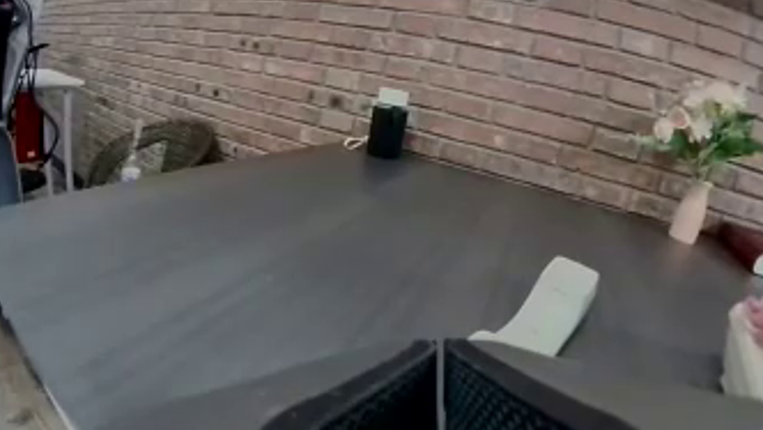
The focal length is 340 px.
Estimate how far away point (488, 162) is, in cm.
84.9
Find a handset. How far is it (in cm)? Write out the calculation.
Position in the image: (557, 297)
Edge pixels: (525, 298), (566, 343)
Span in the image = sqrt((566 - 525)^2 + (343 - 298)^2) = 61 px
Actual span ≈ 5.1 cm
Depth = focal length * actual span / span in the image = 340 * 5.1 / 61 = 28.4 cm
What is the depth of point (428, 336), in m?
0.25
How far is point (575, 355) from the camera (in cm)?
25.4
